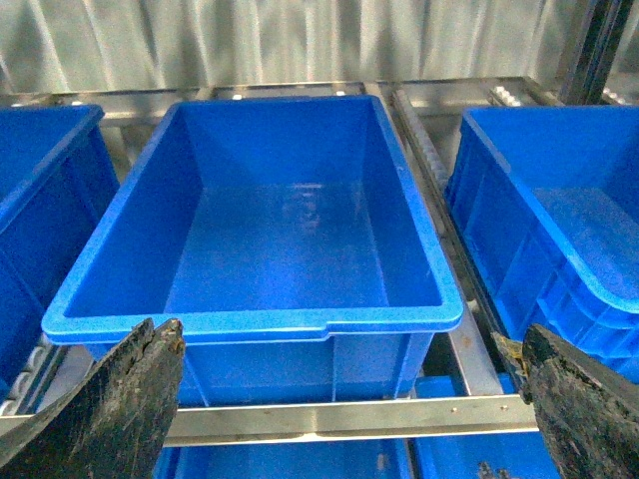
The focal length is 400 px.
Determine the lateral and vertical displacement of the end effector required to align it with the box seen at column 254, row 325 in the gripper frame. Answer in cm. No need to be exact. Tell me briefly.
Go 6 cm left and 14 cm down.
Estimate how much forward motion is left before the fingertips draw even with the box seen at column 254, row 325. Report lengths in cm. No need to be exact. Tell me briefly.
Around 16 cm to go.
